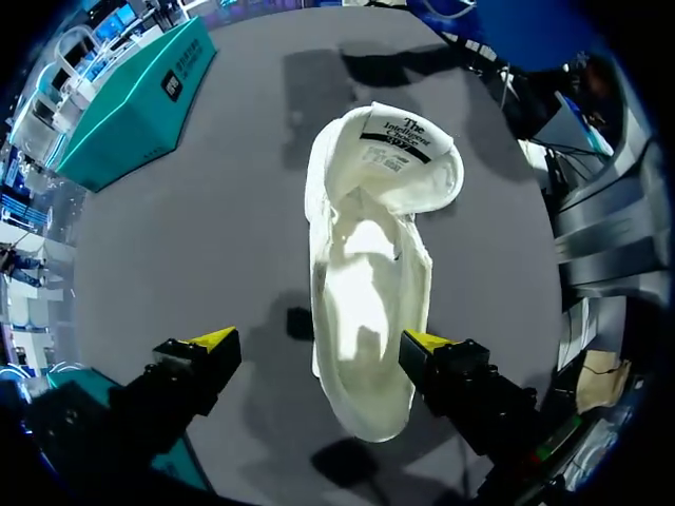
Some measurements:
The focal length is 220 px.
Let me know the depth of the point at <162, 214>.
25.8 centimeters.

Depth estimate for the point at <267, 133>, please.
27.3 centimeters.

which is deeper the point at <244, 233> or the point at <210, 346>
The point at <244, 233>.

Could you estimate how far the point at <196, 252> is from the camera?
24.4 centimeters.

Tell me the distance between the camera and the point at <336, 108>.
27.7 centimeters.

